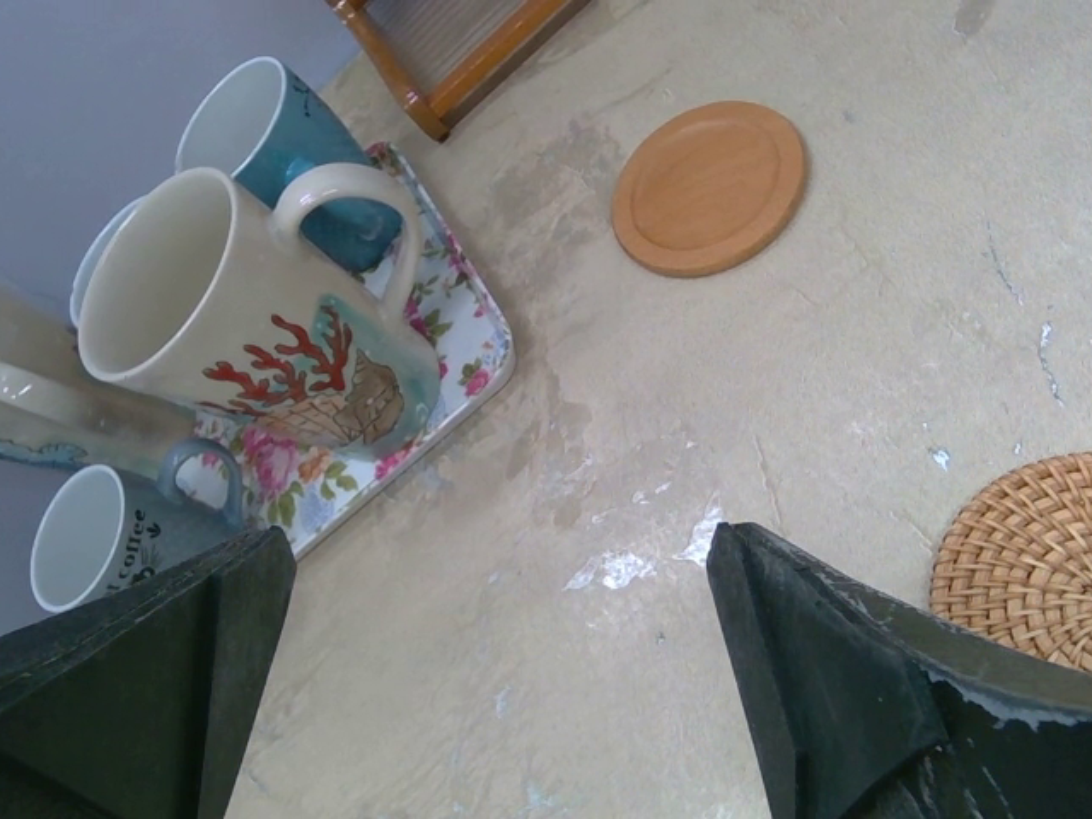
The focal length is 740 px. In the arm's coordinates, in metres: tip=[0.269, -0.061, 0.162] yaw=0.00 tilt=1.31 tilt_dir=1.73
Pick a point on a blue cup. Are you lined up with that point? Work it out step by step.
Blue cup: at (297, 132)
Where the gripper would land if it went straight down: (727, 637)
Offset right in the picture ~ -0.153 m
Offset up in the picture ~ 0.233 m
Picture right, in the arm's axes = (cos(yaw), sin(yaw)) = (cos(0.00), sin(0.00)) = (1.000, 0.000)
Picture up, in the arm's axes = (-sin(yaw), cos(yaw)) = (0.000, 1.000)
Move = offset right * picture right + offset up * picture up = -0.153 * (1.000, 0.000) + 0.233 * (0.000, 1.000) = (-0.153, 0.233) m
Goal = tip + move = (0.269, -0.061) + (-0.153, 0.233) = (0.116, 0.172) m
Length of the move = sqrt((-0.153)**2 + 0.233**2) = 0.279 m
Lined up (within 0.02 m)? 0.279 >= 0.02, so no
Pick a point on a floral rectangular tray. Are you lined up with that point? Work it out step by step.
Floral rectangular tray: at (306, 485)
Where the gripper would land if it went straight down: (727, 637)
Offset right in the picture ~ -0.221 m
Offset up in the picture ~ 0.096 m
Picture right, in the arm's axes = (cos(yaw), sin(yaw)) = (cos(0.00), sin(0.00)) = (1.000, 0.000)
Picture up, in the arm's axes = (-sin(yaw), cos(yaw)) = (0.000, 1.000)
Move = offset right * picture right + offset up * picture up = -0.221 * (1.000, 0.000) + 0.096 * (0.000, 1.000) = (-0.221, 0.096) m
Goal = tip + move = (0.269, -0.061) + (-0.221, 0.096) = (0.048, 0.035) m
Length of the move = sqrt((-0.221)**2 + 0.096**2) = 0.241 m
Lined up (within 0.02 m)? 0.241 >= 0.02, so no
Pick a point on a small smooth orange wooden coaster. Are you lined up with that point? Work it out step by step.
Small smooth orange wooden coaster: at (714, 178)
Where the gripper would land if it went straight down: (727, 637)
Offset right in the picture ~ 0.019 m
Offset up in the picture ~ 0.198 m
Picture right, in the arm's axes = (cos(yaw), sin(yaw)) = (cos(0.00), sin(0.00)) = (1.000, 0.000)
Picture up, in the arm's axes = (-sin(yaw), cos(yaw)) = (0.000, 1.000)
Move = offset right * picture right + offset up * picture up = 0.019 * (1.000, 0.000) + 0.198 * (0.000, 1.000) = (0.019, 0.198) m
Goal = tip + move = (0.269, -0.061) + (0.019, 0.198) = (0.288, 0.137) m
Length of the move = sqrt(0.019**2 + 0.198**2) = 0.199 m
Lined up (within 0.02 m)? 0.199 >= 0.02, so no
